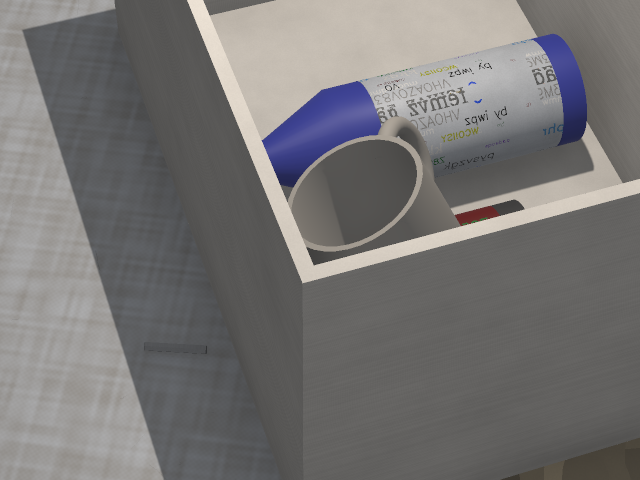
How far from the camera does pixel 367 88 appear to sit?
0.92m

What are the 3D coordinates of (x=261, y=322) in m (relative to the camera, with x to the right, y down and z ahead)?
(-0.028, 0.040, 0.777)

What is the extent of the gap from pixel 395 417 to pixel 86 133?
32.7 cm

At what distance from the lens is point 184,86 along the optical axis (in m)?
0.82

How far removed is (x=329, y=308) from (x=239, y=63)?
383 mm

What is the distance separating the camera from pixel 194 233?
93.3 cm

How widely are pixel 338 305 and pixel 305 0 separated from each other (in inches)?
16.88

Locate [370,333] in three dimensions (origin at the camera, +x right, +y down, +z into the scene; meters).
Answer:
(0.022, 0.040, 0.695)

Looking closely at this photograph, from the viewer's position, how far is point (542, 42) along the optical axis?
947 mm

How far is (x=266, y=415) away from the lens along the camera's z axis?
0.84 meters

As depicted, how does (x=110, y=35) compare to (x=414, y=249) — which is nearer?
(x=414, y=249)

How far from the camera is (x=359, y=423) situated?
2.466 feet

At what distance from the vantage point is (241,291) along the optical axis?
2.671 feet

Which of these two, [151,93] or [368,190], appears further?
[151,93]

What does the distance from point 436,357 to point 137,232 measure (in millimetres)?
273

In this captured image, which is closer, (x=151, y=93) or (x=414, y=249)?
(x=414, y=249)

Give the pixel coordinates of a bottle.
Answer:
(448,109)

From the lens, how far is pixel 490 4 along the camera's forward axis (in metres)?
1.06
